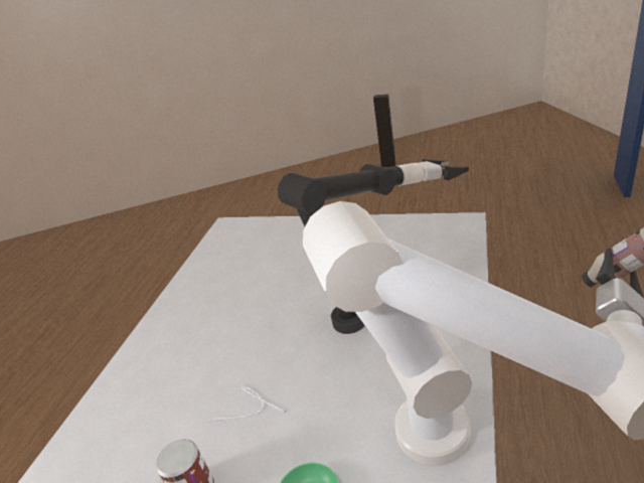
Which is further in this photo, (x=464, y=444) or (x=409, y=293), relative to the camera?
(x=464, y=444)

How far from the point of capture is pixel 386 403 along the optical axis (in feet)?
3.439

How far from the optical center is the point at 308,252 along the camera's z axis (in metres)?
0.713

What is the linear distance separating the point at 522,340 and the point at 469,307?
0.083 meters

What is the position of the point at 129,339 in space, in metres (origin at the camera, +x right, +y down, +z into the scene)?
(-0.507, 0.261, 1.376)

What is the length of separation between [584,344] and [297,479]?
0.578 meters

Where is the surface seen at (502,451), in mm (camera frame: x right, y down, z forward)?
(649, 754, 1754)

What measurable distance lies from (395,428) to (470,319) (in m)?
0.406

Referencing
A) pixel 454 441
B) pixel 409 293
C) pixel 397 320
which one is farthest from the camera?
pixel 454 441

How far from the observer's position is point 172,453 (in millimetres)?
919

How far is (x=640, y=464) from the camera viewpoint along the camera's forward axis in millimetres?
1614

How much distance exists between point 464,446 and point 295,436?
337 mm

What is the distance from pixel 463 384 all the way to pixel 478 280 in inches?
9.45

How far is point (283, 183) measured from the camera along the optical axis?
101.1 cm

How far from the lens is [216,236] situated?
174.1cm

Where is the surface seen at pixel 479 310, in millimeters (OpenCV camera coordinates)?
(207, 91, 645)

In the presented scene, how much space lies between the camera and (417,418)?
35.35 inches

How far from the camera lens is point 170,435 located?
109.0cm

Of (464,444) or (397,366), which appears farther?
(464,444)

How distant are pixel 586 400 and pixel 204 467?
1540 millimetres

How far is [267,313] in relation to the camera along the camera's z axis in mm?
1360

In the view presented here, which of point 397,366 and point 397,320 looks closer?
point 397,320

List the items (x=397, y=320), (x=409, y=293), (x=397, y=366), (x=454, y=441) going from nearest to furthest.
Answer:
(x=409, y=293)
(x=397, y=320)
(x=397, y=366)
(x=454, y=441)
